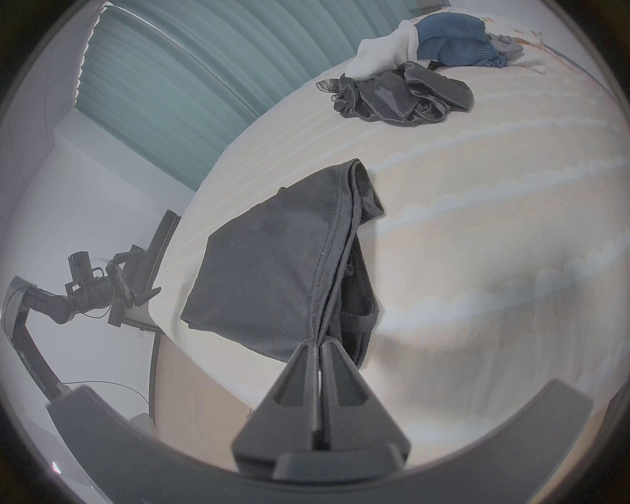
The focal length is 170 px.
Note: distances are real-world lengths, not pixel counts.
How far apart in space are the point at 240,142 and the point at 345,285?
1177 mm

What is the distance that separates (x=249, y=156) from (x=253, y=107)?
4.066 ft

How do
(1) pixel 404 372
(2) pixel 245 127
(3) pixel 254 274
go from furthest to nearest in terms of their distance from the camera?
(2) pixel 245 127, (3) pixel 254 274, (1) pixel 404 372

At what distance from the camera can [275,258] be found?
0.152 metres

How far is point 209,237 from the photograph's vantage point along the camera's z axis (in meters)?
0.294

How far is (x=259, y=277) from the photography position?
0.154 m

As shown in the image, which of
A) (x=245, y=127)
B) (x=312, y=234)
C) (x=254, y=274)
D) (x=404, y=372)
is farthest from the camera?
(x=245, y=127)

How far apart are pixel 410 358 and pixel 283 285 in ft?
0.336

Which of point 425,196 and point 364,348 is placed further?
point 425,196

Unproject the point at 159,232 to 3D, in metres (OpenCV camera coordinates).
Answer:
(-2.031, -0.256, 1.737)

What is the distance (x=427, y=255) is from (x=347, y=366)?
0.294 feet

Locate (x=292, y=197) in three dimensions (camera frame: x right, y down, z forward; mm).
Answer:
(-24, -59, 178)

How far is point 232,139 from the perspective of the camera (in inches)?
58.71

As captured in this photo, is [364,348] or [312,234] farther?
[312,234]

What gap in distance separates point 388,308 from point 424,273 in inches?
1.32

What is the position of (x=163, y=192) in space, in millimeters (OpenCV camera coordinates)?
(-2075, -820, 1783)

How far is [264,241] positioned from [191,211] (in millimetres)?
922

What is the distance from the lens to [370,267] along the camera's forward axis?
0.126 metres

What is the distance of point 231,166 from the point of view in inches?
25.33

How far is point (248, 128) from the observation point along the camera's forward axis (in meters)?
1.082

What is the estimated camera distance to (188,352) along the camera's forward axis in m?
0.243

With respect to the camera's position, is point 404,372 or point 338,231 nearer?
point 404,372

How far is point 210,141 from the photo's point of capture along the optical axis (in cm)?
147.3
